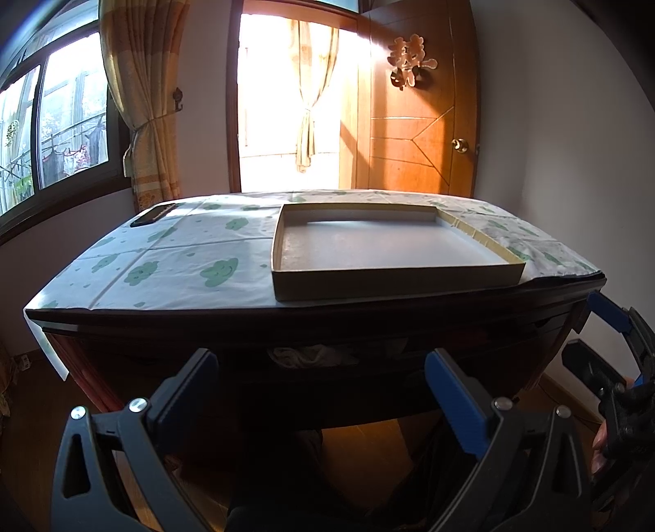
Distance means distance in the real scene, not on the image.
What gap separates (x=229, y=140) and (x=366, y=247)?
100.6 centimetres

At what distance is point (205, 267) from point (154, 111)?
94.8 centimetres

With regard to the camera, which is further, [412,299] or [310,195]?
[310,195]

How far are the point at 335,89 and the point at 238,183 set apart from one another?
2.21 m

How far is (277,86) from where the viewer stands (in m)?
2.06

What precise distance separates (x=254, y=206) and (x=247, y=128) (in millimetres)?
2298

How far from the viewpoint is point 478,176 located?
83.1 centimetres

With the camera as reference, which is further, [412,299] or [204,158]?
[204,158]

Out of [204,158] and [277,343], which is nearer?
[277,343]

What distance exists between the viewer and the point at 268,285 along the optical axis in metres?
0.23

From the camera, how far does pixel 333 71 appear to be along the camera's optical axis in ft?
6.93

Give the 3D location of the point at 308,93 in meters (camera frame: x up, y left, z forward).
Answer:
(2.090, 0.153, 2.213)

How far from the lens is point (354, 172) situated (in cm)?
141.7

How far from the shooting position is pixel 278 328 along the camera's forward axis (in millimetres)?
203

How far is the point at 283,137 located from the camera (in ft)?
7.90

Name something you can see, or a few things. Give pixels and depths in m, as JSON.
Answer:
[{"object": "shallow open cardboard tray", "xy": [287, 287], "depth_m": 0.203}, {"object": "drawer", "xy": [246, 360], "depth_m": 0.210}, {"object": "dark wooden table", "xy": [369, 323], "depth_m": 0.209}, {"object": "cloud-print tablecloth", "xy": [172, 262], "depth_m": 0.273}]

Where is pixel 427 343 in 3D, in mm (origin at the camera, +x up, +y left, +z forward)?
(-59, -102, 221)

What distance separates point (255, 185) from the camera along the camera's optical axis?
8.211 feet
